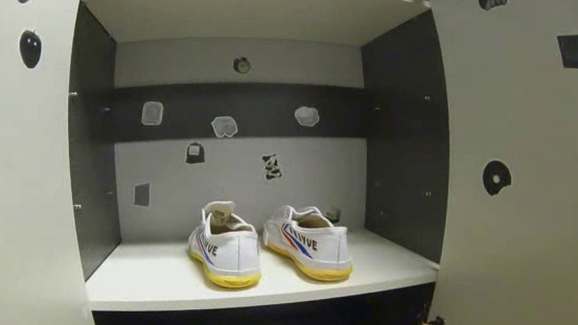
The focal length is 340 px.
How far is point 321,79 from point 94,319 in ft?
1.990

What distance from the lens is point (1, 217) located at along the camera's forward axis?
0.168 m

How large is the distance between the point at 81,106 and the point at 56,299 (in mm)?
284

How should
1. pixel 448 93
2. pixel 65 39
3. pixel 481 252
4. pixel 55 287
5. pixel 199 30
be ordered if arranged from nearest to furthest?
pixel 55 287 < pixel 65 39 < pixel 481 252 < pixel 448 93 < pixel 199 30

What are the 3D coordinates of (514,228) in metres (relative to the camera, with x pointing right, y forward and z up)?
(0.238, 0.284, -0.063)

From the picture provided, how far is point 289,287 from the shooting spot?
1.198 ft

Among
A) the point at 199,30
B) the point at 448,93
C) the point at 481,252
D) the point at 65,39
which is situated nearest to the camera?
the point at 65,39

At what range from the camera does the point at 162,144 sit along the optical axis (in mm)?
585

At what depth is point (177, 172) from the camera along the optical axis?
590mm

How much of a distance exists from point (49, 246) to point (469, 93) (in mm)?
488

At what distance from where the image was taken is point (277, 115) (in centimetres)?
63.2

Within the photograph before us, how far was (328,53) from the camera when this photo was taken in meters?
0.658

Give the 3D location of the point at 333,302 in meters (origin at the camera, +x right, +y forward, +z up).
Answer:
(0.101, 0.627, -0.320)

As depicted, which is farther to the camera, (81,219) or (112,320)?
(112,320)

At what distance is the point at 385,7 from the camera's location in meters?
0.471

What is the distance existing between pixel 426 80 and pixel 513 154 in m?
0.205

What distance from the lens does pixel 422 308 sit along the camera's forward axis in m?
0.415

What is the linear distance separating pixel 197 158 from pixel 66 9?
387mm

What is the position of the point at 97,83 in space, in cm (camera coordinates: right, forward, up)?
(-29.1, 45.3, 15.5)

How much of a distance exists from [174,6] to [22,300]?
50.0 centimetres

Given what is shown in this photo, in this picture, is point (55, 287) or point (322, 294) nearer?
point (55, 287)

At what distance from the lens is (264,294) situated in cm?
34.7
